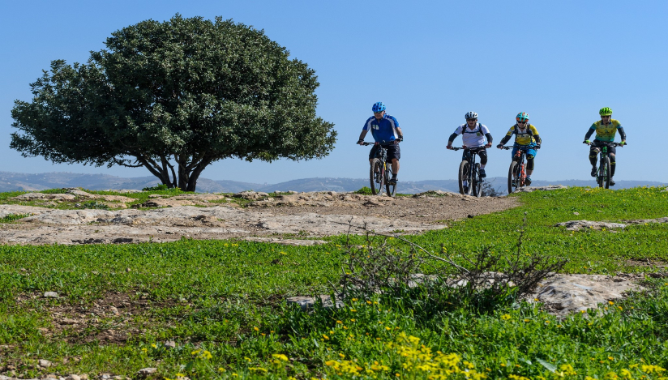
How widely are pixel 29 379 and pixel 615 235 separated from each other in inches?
454

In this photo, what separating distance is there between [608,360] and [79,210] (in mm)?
14855

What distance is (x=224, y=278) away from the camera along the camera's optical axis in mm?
7668

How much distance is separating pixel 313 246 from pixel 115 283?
411 centimetres

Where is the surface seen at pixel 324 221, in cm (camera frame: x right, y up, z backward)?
(-26, -89, -1509)

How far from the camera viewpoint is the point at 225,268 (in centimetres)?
847

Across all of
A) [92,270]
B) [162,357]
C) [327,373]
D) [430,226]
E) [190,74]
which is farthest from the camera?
[190,74]

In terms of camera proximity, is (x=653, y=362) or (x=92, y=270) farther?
(x=92, y=270)

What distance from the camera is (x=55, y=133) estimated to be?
3159cm

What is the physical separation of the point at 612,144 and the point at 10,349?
24.3 metres

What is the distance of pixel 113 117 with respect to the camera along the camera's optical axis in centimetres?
2833

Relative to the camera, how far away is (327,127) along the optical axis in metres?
37.5

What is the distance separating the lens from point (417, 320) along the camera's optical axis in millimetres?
5559

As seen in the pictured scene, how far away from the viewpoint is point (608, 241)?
1120cm

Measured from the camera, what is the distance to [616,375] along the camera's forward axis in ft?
12.8

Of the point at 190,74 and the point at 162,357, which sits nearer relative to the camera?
the point at 162,357

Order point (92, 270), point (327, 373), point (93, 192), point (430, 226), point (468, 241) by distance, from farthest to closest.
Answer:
1. point (93, 192)
2. point (430, 226)
3. point (468, 241)
4. point (92, 270)
5. point (327, 373)

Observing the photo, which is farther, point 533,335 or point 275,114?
point 275,114

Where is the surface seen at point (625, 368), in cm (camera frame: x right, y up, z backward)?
(232, -142, -428)

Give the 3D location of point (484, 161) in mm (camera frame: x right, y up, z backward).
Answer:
(6384, 1204, -22844)

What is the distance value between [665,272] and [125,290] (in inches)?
298

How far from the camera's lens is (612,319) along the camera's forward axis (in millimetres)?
5395

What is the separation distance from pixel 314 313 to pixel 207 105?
1022 inches
